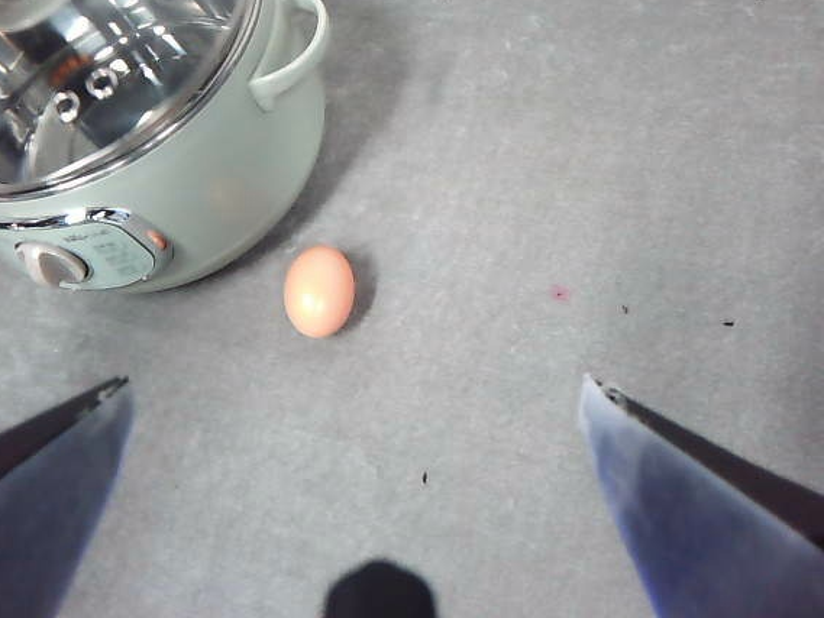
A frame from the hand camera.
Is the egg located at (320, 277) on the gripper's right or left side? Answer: left
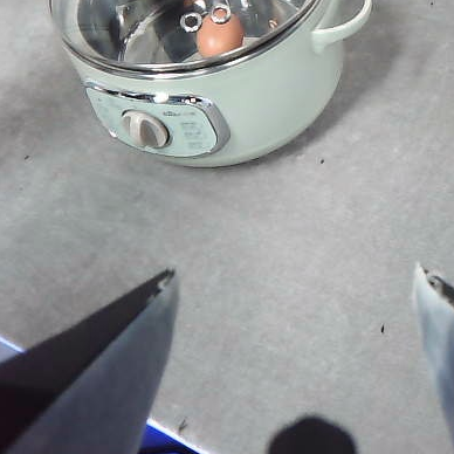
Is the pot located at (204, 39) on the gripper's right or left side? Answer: left
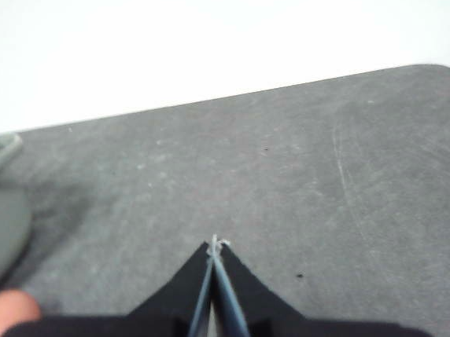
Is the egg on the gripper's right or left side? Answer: left
